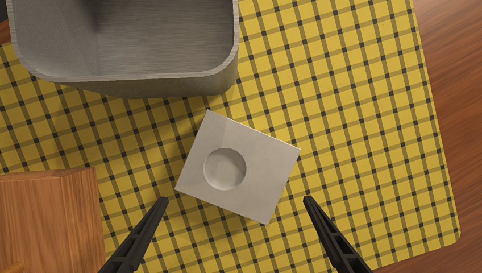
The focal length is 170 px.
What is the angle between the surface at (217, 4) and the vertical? About 90 degrees.
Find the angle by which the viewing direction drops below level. About 85 degrees.
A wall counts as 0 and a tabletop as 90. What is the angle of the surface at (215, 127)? About 90 degrees.
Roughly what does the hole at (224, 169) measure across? About 3.3 cm.
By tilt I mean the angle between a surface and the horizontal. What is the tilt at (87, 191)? About 90 degrees.
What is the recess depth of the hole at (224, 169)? About 0.6 cm.
